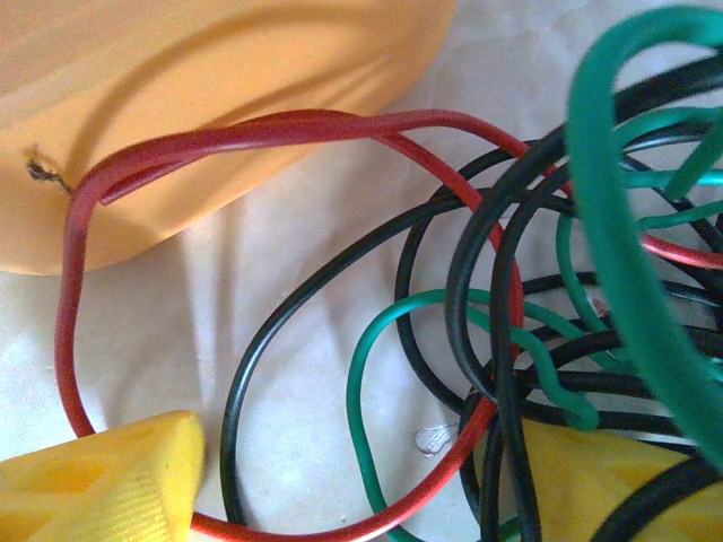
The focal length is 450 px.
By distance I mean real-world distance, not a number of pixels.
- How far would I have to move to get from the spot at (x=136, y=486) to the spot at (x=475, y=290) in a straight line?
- roughly 7.1 cm
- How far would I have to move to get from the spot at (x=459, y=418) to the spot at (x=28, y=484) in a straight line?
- roughly 7.7 cm
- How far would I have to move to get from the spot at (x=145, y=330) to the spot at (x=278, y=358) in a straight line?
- roughly 3.2 cm
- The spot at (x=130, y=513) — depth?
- roughly 6.7 cm
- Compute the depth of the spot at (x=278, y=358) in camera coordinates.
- roughly 10.0 cm
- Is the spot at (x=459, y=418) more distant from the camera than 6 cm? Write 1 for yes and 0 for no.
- 1
